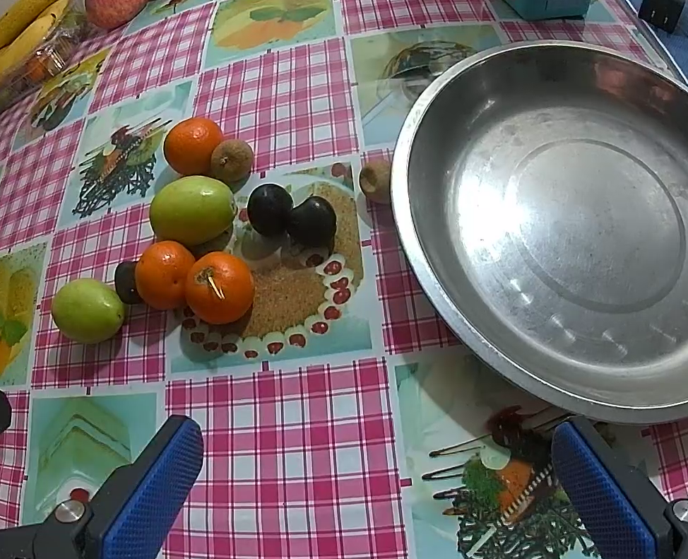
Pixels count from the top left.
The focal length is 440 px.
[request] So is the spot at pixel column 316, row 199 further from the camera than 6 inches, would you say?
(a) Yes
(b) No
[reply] a
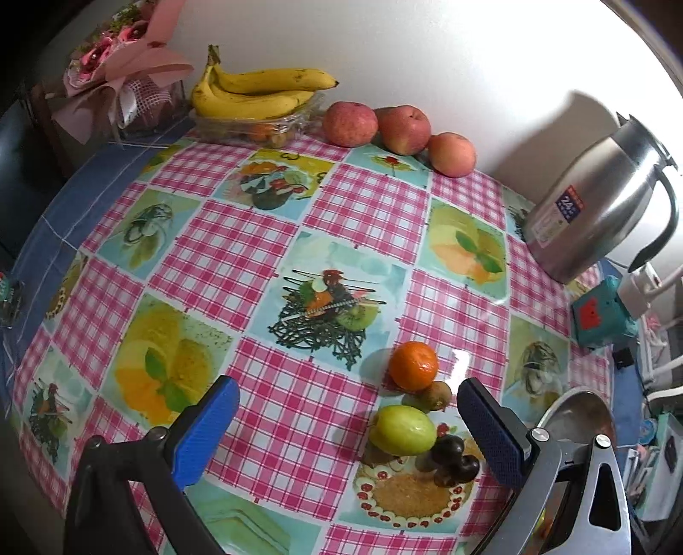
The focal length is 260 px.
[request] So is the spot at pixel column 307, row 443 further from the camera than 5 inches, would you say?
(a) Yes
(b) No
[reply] a
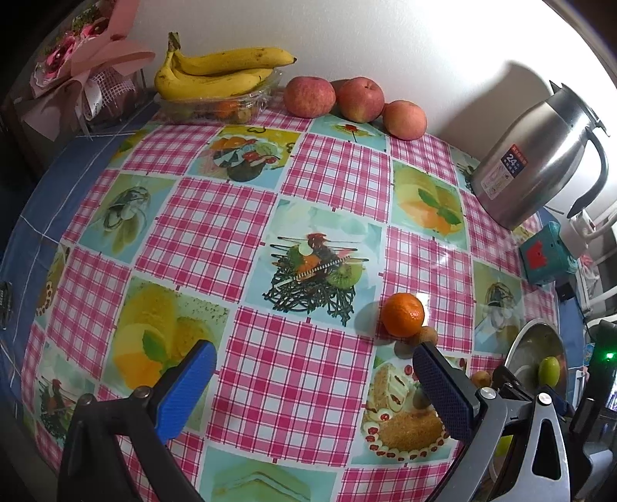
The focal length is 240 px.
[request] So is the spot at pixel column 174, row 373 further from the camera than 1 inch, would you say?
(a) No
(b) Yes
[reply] b
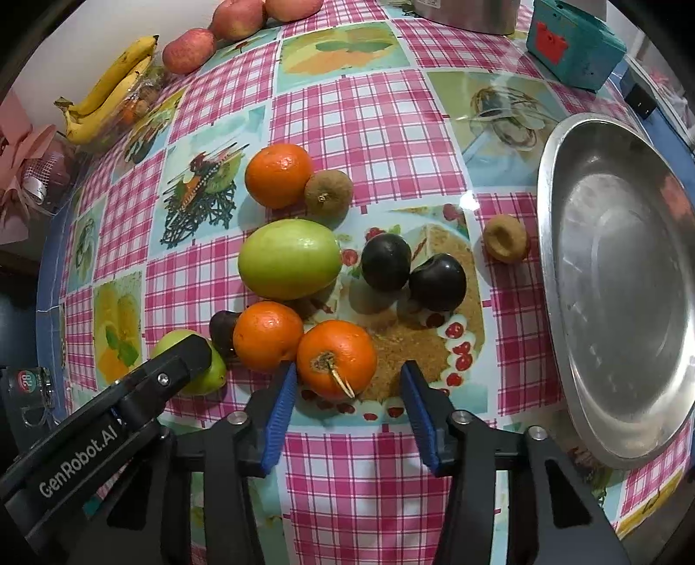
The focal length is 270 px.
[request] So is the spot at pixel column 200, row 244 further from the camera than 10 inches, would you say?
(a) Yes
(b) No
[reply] b
